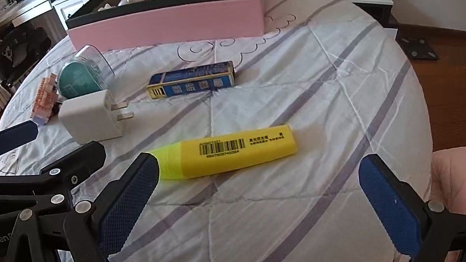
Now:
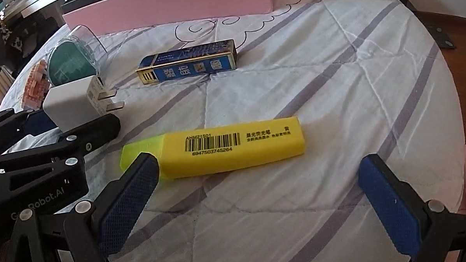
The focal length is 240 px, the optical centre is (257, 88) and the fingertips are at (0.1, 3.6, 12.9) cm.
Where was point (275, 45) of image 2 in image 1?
[268, 65]
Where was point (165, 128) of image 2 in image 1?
[177, 136]
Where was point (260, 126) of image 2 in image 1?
[259, 133]
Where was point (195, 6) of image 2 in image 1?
[194, 28]
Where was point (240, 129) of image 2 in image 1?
[244, 136]
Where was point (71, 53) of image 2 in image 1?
[82, 70]
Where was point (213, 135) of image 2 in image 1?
[222, 141]
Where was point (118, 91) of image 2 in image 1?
[129, 104]
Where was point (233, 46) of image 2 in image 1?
[232, 66]
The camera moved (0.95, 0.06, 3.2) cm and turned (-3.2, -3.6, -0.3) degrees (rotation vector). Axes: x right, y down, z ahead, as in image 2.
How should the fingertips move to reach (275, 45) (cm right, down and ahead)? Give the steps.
Match in image 1: (268, 65)
Lens distortion: small
Without the rotation = (268, 65) rotated by (3.2, 3.6, 0.3) degrees = (283, 51)
Parallax in x = 283 − 275 = 8 px, too small to triangulate
Depth by eye ≈ 18.5 cm
Right of the camera = (x − centre x) × depth / focal length = (275 − 257) × 18.5 / 240 = 1.4 cm
Down from the camera = (y − centre y) × depth / focal length = (45 − 88) × 18.5 / 240 = -3.3 cm
Offset = (right, down, depth) − fingertips = (1.4, -3.3, 18.5) − (0.1, 3.6, 12.9) = (1.3, -6.9, 5.6) cm
Would closing now pinch that exact spot? no
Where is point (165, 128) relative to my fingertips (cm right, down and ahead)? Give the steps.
Match in image 1: (177, 136)
Lens distortion: small
Without the rotation = (177, 136) rotated by (3.2, 3.6, 0.3) degrees = (194, 121)
Parallax in x = 194 − 165 = 29 px
Pixels from centre = 194 − 257 = -63 px
Depth = (focal length × move right − pixels from centre × move ahead) / parallax = (240 × 0.95 − (-63) × 3.2) / 29 = (228 − (-201.6)) / 29 = 429.6 / 29 = 14.8 cm
Right of the camera ≈ -6.0 cm
Down from the camera ≈ 2.7 cm
Offset = (right, down, depth) − fingertips = (-6.0, 2.7, 14.8) − (0.1, 3.6, 12.9) = (-6.1, -0.9, 1.9) cm
Would closing now pinch that exact spot? no
